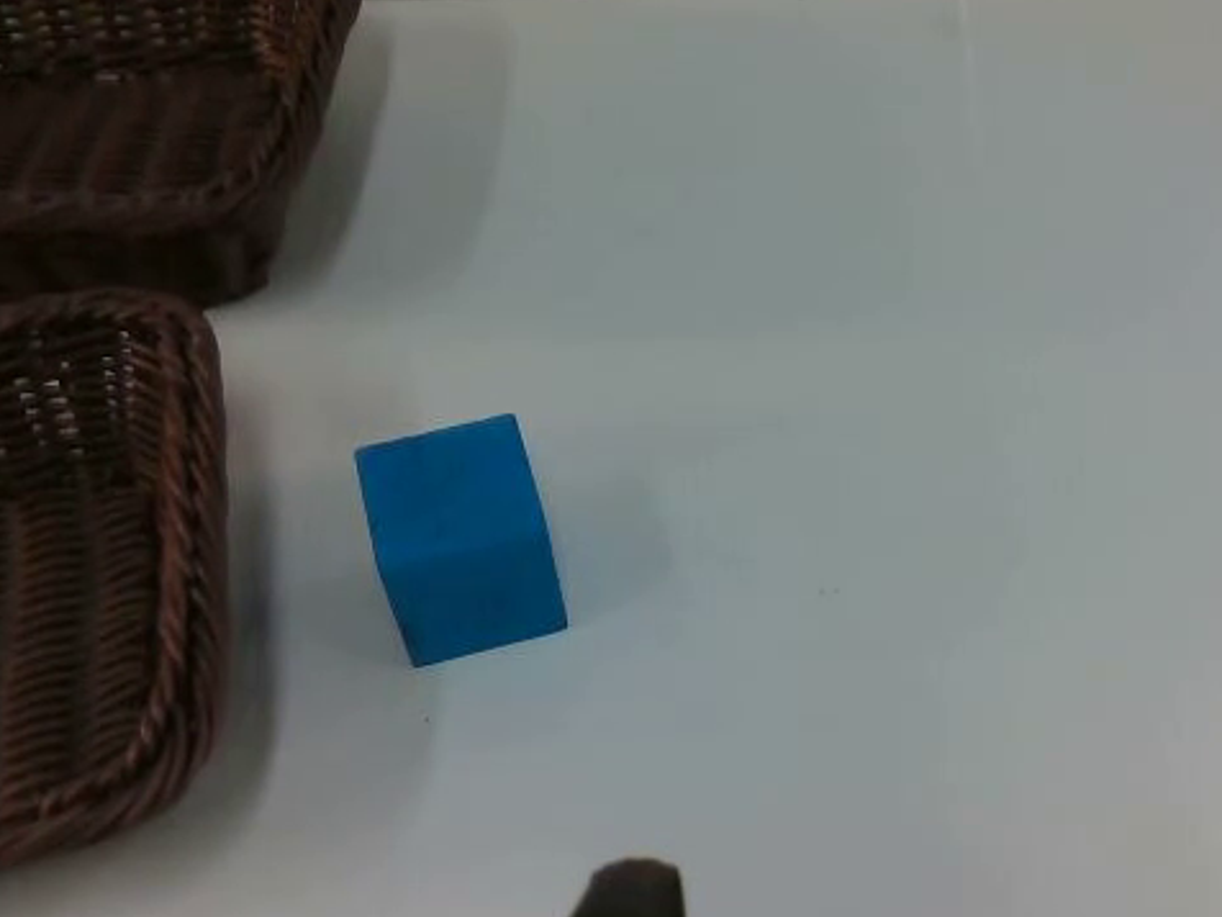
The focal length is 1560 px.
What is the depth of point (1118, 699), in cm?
45.7
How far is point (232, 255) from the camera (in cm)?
55.1
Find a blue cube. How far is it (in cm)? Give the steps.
Pixel: (463, 538)
Endpoints: (433, 432), (487, 649)
Size in the image = √((487 − 433)² + (649 − 432)²) = 224 px
Physical size ≈ 6.7 cm
Distance from the camera = focal length × physical size ÷ size in the image = 1560 × 6.7 ÷ 224 = 46.7 cm
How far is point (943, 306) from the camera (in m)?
0.570
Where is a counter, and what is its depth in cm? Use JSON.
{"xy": [1092, 525], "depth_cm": 50.1}
